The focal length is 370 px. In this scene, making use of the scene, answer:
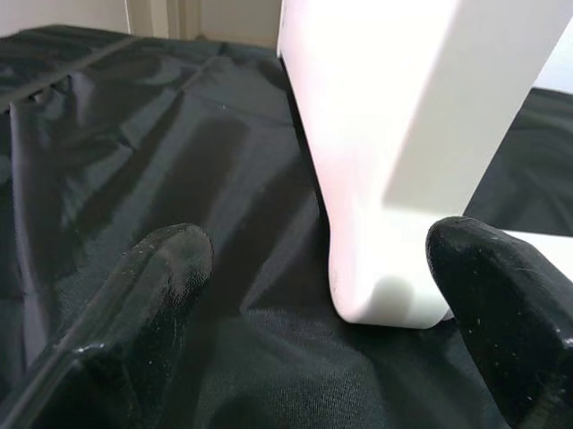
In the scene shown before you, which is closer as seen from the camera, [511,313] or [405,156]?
[511,313]

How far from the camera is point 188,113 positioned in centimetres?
28.7

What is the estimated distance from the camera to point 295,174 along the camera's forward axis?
235mm

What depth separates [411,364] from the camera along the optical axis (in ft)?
0.434

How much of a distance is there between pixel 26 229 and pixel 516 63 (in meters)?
0.198

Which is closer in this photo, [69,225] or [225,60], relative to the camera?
[69,225]

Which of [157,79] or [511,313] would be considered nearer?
[511,313]

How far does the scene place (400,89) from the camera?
12.3 cm

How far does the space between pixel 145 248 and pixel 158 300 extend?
0.015 meters

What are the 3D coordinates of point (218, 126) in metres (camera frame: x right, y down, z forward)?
(-0.053, -0.068, 0.272)

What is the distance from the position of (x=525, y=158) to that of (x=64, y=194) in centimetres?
32.6

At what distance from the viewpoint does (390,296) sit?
143 millimetres

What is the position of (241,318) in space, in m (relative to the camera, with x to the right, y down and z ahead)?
(-0.019, 0.040, 0.140)

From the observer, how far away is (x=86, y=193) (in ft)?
0.596

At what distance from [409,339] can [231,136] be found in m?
0.182

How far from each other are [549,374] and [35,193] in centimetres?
20.9

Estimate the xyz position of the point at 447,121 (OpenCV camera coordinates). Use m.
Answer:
(0.052, -0.031, 0.119)

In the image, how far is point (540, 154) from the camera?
1.000ft

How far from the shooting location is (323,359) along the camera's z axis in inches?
5.15

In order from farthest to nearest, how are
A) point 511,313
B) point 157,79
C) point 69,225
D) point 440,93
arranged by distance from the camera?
point 157,79 → point 69,225 → point 440,93 → point 511,313

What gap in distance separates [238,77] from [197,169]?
223mm

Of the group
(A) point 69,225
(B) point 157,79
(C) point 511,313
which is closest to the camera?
(C) point 511,313

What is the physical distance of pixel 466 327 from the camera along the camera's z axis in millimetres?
83
